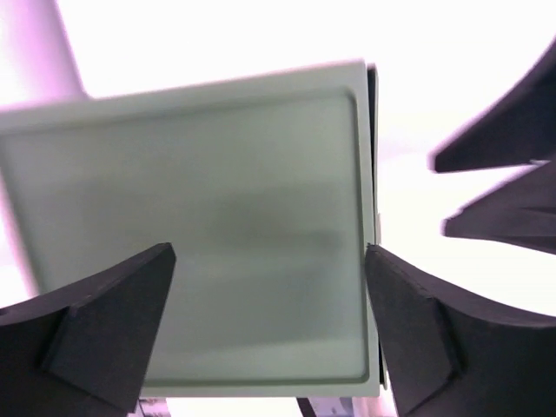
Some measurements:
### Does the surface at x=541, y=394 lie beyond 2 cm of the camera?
yep

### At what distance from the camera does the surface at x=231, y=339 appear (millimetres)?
~201 mm

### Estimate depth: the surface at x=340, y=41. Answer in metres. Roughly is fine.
~0.35 m

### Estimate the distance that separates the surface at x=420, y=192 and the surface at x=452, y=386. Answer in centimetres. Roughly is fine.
~33 cm

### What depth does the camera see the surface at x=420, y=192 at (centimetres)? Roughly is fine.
~38 cm

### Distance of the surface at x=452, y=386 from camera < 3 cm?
nope

